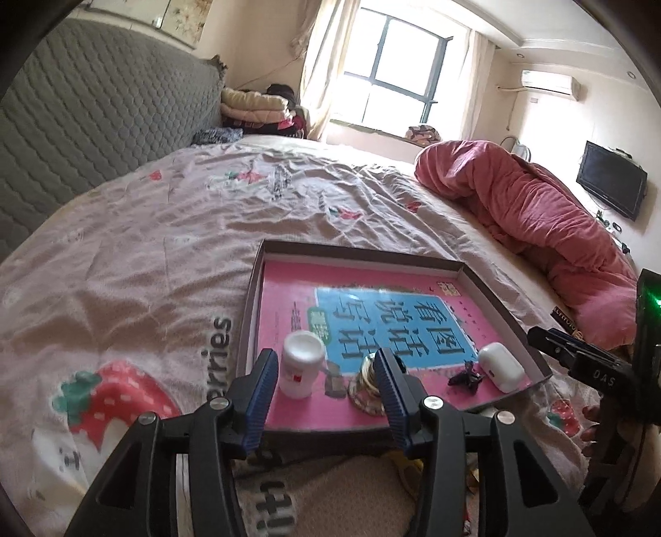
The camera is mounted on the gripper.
Which one's further back, the shallow box lid at (490, 301) or pixel (332, 377)? Return JSON. -> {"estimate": "shallow box lid at (490, 301)"}
Kindly provide the distance between pixel (233, 269) and the shallow box lid at (490, 301). Use cm. Return JSON. -> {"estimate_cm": 33}
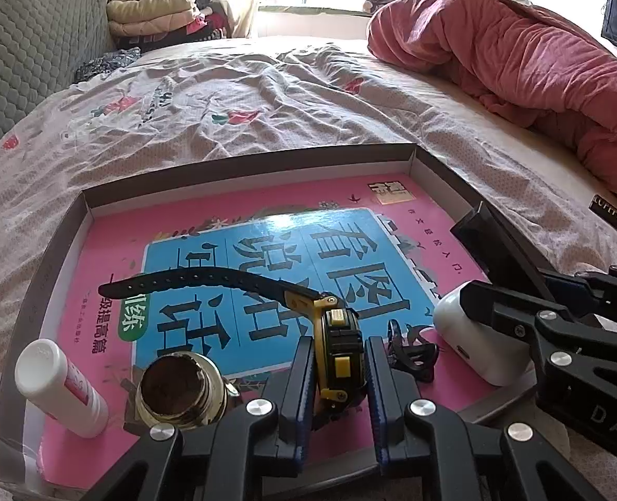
Which one's further back, the bed at (251, 108) or the brass fitting at (181, 394)? Return JSON. -> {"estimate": "bed"}
Kindly provide the distance between the shallow cardboard tray at (253, 161) and the white case at (476, 338). Use cm. Return JSON. -> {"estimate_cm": 20}
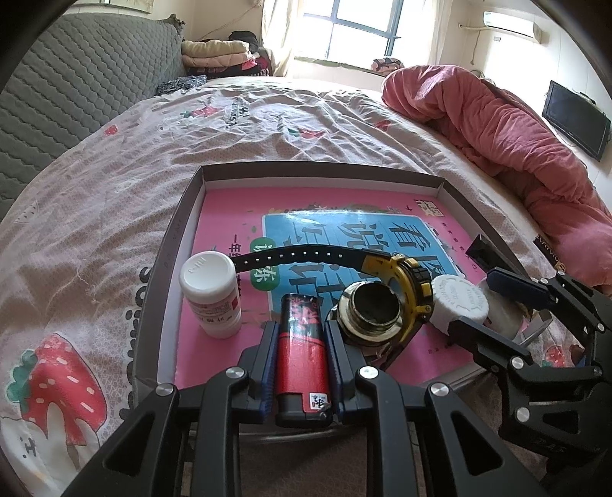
Which one's further back, the tray at (183, 229) or the red lighter at (302, 351)? Return JSON. -> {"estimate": "tray"}
Kindly provide the distance between pixel (314, 307) and the small white bottle at (210, 294). Use cm. Return JSON. -> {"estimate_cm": 6}
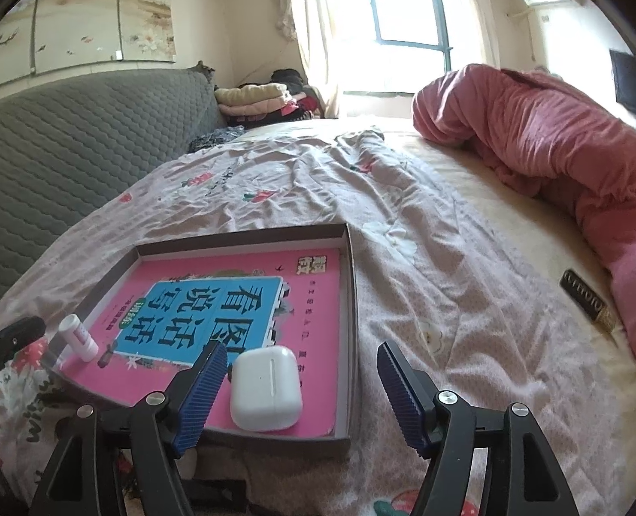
Which one's further back, the earbud case at (265, 393) or pixel (288, 118)? Return JSON. -> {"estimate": "pixel (288, 118)"}
Kindly provide the distance between the earbud case at (265, 393) and pixel (275, 62). Use cm. Return JSON. -> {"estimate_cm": 291}
